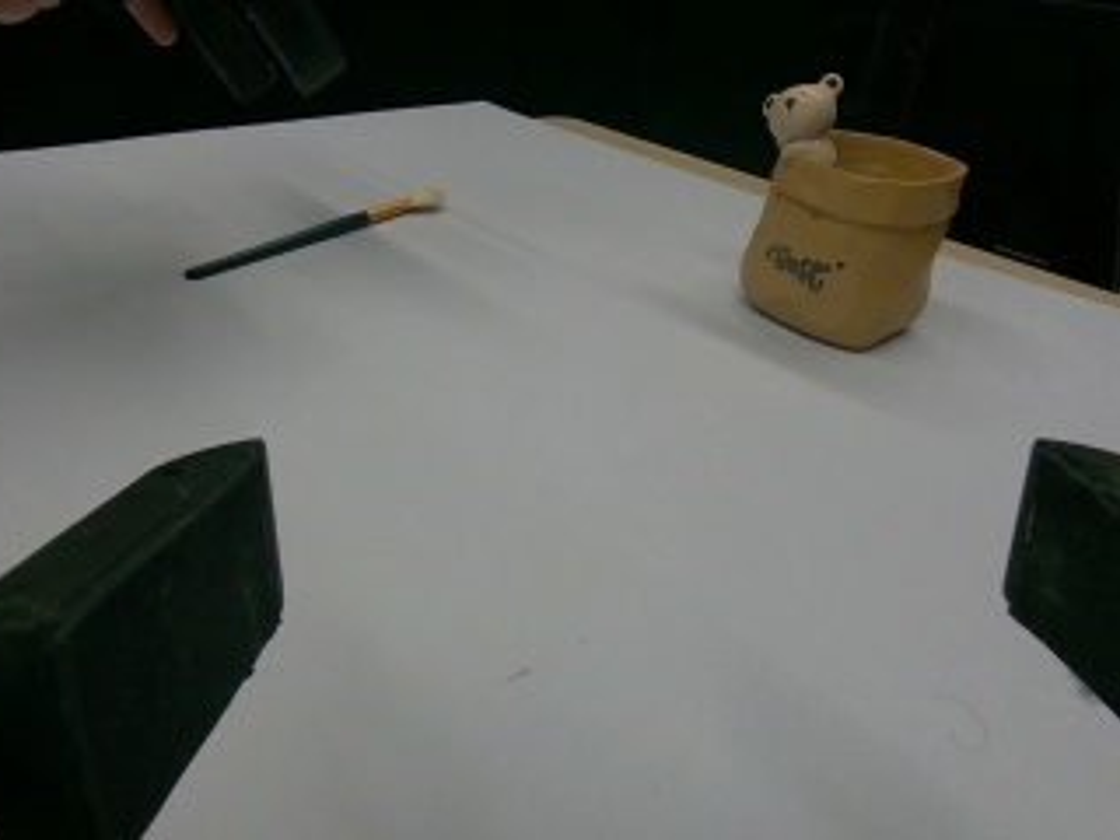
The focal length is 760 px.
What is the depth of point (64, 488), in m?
0.233
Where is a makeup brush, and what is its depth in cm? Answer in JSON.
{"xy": [425, 201], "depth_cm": 45.3}
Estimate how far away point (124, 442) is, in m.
0.253
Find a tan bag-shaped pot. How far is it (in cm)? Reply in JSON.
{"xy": [859, 211], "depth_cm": 30.6}
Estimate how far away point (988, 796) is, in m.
0.167
